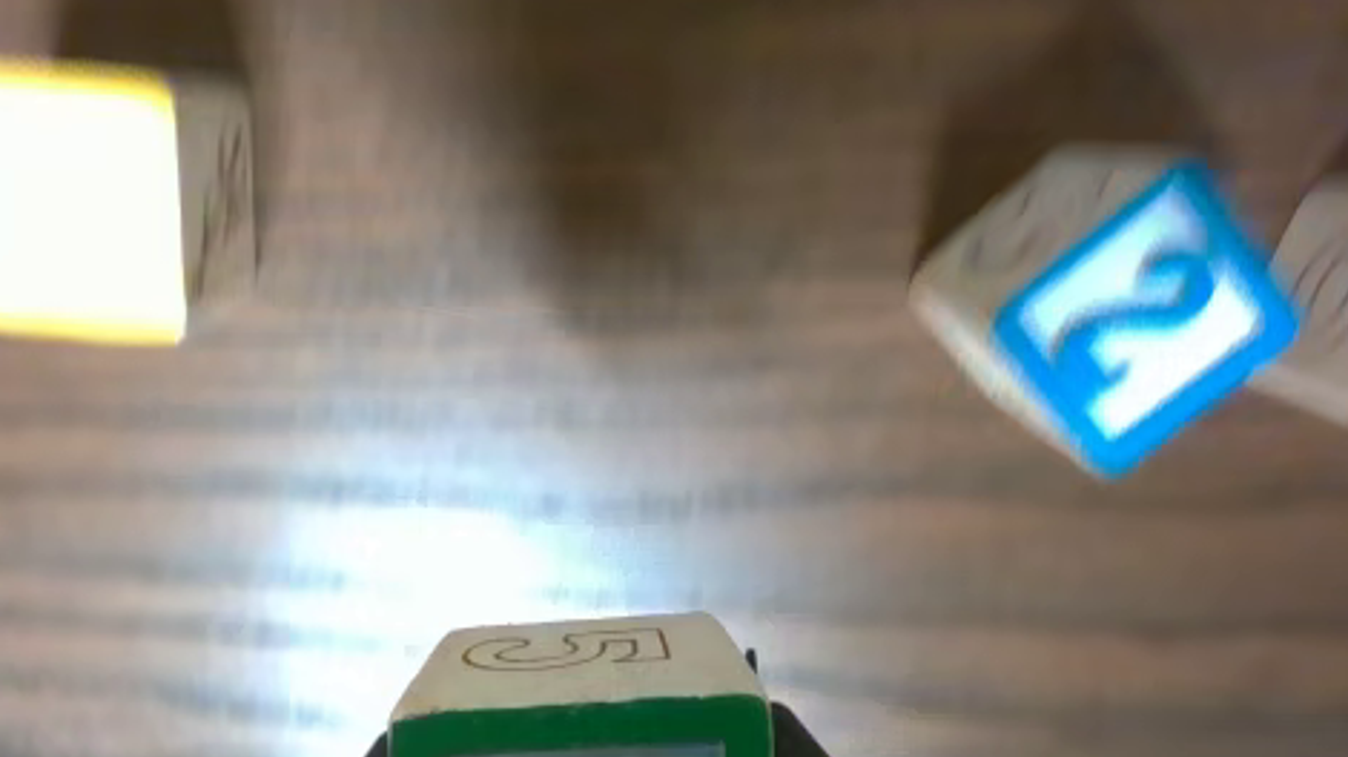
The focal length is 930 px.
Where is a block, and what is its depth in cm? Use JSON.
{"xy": [1097, 296], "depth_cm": 11.3}
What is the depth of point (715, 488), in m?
0.16
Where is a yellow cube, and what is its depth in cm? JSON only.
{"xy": [90, 156], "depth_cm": 10.9}
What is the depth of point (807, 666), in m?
0.17
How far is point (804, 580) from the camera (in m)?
0.16
